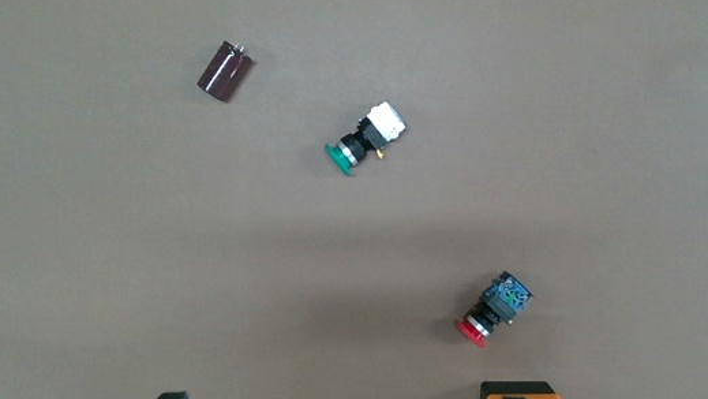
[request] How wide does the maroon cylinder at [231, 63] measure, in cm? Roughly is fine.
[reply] Somewhere near 3 centimetres.
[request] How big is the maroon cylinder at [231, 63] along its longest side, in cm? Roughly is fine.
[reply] I'd say 6 centimetres.
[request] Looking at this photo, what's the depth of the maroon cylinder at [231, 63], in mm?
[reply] That's 504 millimetres.
